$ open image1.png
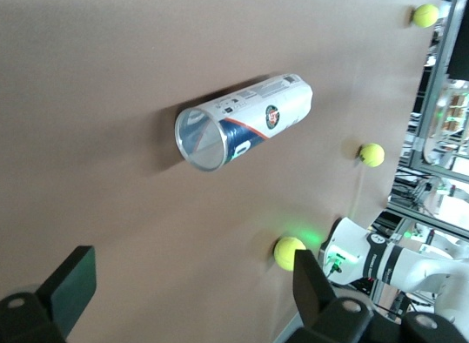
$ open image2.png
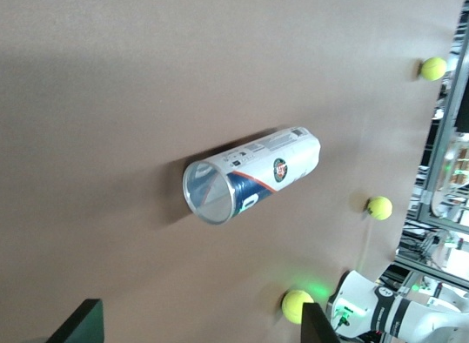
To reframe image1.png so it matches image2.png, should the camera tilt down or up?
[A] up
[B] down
A
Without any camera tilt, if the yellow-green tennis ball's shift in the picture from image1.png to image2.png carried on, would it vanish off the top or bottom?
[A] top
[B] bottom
B
